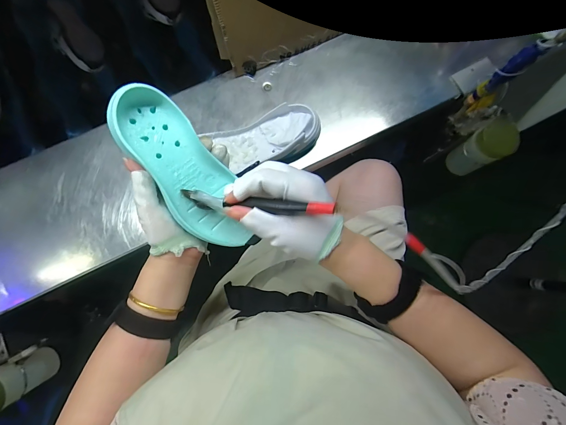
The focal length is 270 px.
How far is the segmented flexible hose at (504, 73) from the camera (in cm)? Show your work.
Endpoints: (466, 113), (543, 39)
Actual size ≈ 17.2 cm
Size in pixels = √((543 − 466)² + (113 − 39)²) = 107 px
Depth = focal length × actual size / size in pixels = 270 × 17.2 / 107 = 43.4 cm
